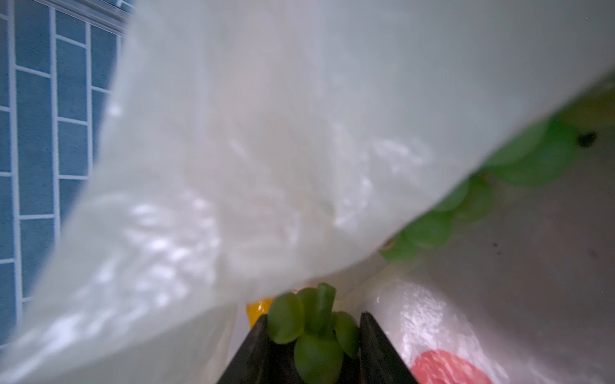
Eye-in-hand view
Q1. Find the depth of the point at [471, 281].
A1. 3.7 inches

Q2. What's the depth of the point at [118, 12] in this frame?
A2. 16.0 inches

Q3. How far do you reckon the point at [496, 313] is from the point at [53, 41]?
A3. 25.9 inches

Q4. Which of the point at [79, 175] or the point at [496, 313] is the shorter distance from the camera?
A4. the point at [496, 313]

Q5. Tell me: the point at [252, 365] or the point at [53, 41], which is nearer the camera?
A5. the point at [252, 365]

